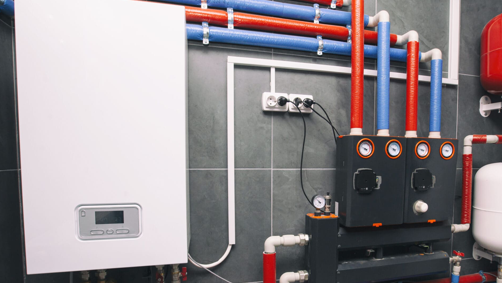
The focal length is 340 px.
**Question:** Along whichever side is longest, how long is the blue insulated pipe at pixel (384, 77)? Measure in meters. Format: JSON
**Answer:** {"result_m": 0.42}

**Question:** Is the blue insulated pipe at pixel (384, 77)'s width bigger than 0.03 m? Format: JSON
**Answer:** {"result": true}

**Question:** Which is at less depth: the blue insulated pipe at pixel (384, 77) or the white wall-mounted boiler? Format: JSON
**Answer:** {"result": "white wall-mounted boiler"}

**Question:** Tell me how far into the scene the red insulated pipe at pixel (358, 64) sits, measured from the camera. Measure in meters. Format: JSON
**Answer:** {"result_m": 1.28}

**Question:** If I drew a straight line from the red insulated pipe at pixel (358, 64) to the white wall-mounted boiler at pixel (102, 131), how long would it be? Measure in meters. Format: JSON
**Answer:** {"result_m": 0.90}

